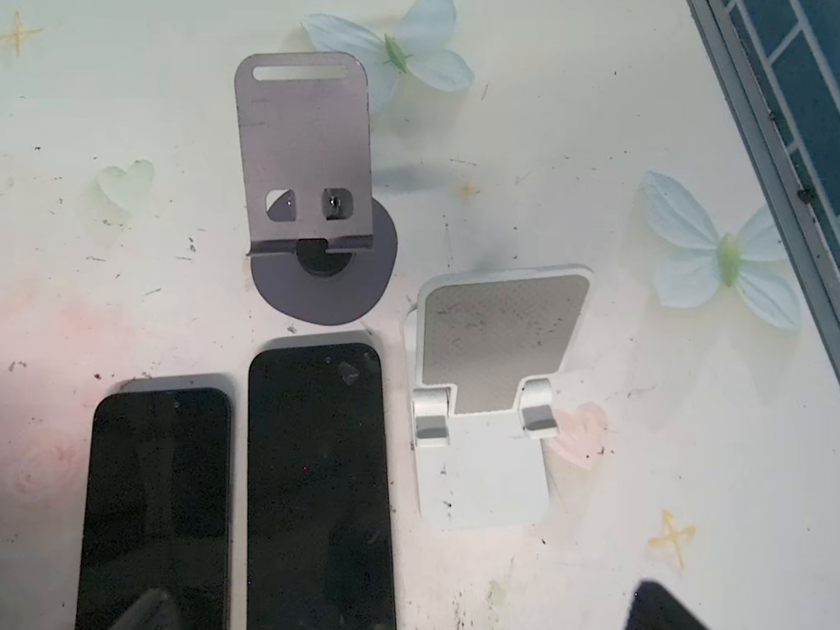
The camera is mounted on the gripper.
Prompt: Quick one: fingertip distance to the white hinged plastic stand at (497, 397) (centimetres)? Just the number.
Response: 17.4

